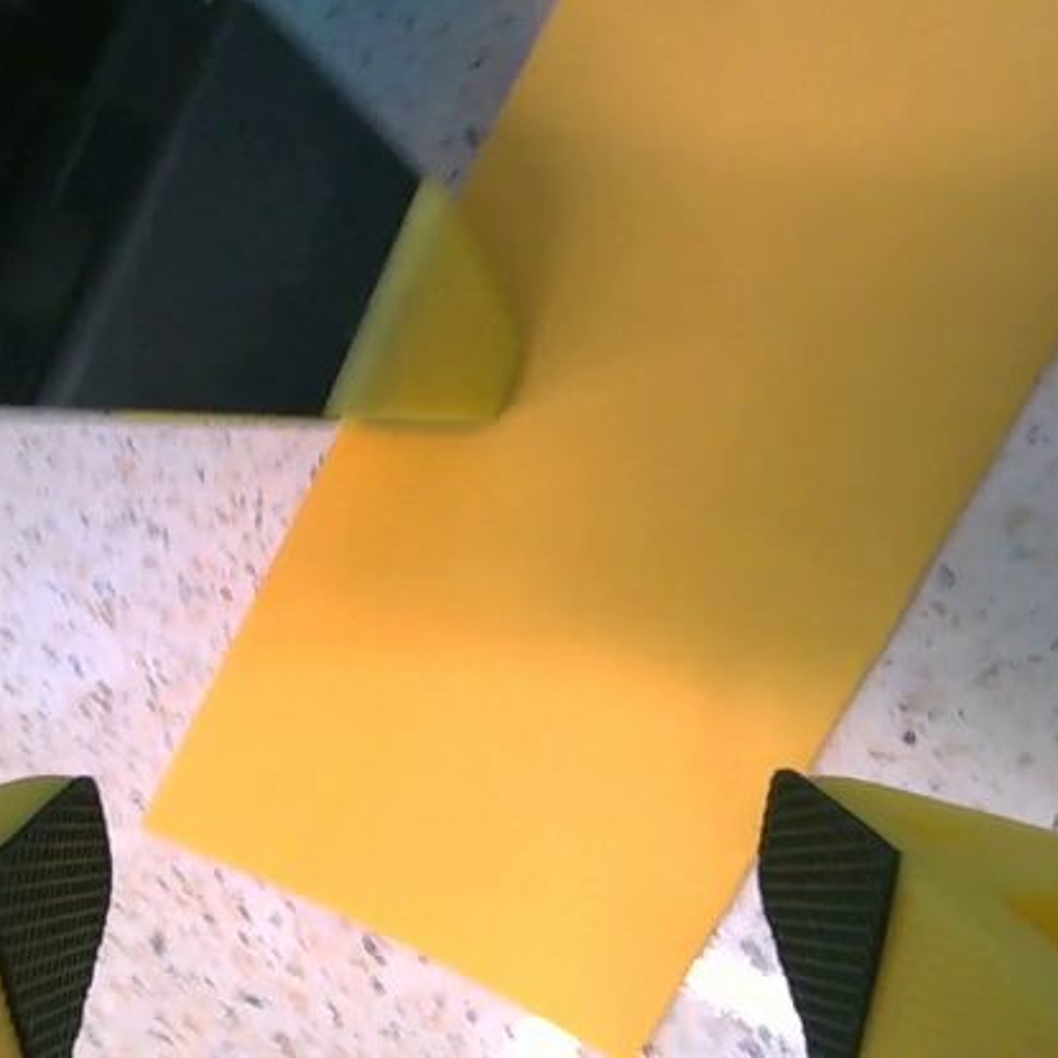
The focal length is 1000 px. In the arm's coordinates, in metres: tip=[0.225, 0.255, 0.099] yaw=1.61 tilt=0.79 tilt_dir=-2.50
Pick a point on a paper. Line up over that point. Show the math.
Paper: at (699, 475)
Going straight down, the gripper lands at: (699, 730)
Gap right in the image: about 0.003 m
Gap up in the image: about 0.045 m
Image right, in the arm's axes = (cos(yaw), sin(yaw)) = (cos(1.61), sin(1.61)) = (-0.039, 0.999)
Image up, in the arm's axes = (-sin(yaw), cos(yaw)) = (-0.999, -0.039)
Move = gap right * image right + gap up * image up = 0.003 * (-0.039, 0.999) + 0.045 * (-0.999, -0.039) = (-0.045, 0.001) m
Goal = tip + move = (0.225, 0.255) + (-0.045, 0.001) = (0.180, 0.256) m
Distance to move = sqrt((-0.045)^2 + 0.001^2) = 0.045 m
Lined up before the move (within 0.02 m)? 0.045 >= 0.02, so no
